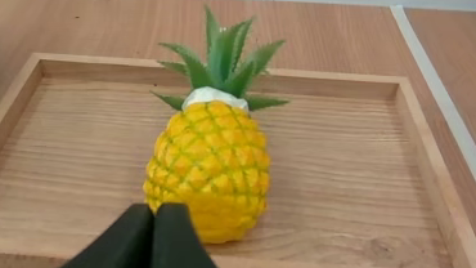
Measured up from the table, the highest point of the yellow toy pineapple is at 7.3 cm.
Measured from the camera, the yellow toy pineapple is 21.7 cm away.
